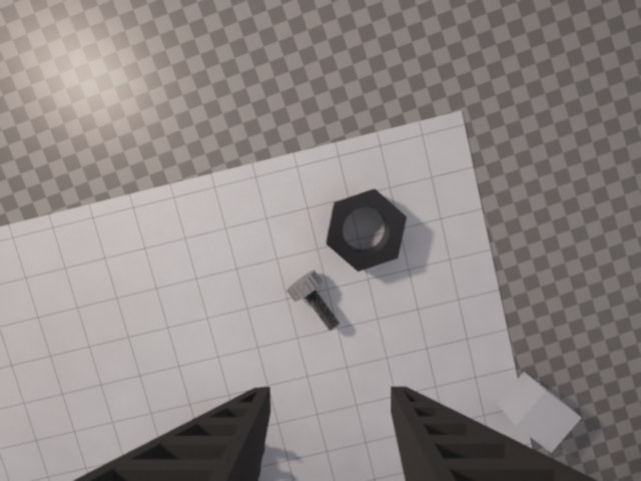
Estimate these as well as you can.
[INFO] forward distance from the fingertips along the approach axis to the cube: 4 inches
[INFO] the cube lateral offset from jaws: 4 inches right
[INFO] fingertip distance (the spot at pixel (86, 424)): 8 inches
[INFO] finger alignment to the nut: 1 inch right, then 1 inch up
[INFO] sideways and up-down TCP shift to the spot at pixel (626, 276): 7 inches right, then 0 inches up
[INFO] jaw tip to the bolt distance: 5 inches
